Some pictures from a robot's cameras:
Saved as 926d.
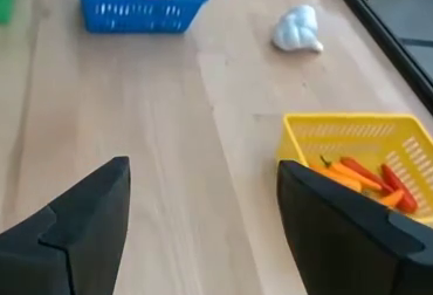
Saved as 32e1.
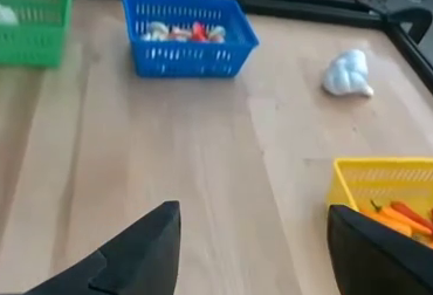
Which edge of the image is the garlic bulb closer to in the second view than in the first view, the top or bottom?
Bottom
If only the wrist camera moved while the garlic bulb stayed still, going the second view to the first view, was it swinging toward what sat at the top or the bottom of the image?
The bottom
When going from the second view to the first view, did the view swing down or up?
Down
